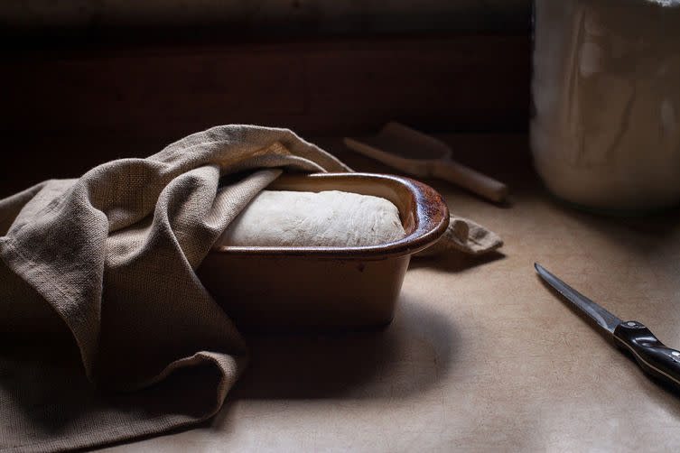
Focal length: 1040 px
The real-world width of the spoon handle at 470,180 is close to 0.8 inches.
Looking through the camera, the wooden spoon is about 42.9 inches away.
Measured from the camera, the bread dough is 31.8 inches away.
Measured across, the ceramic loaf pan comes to 5.0 inches.
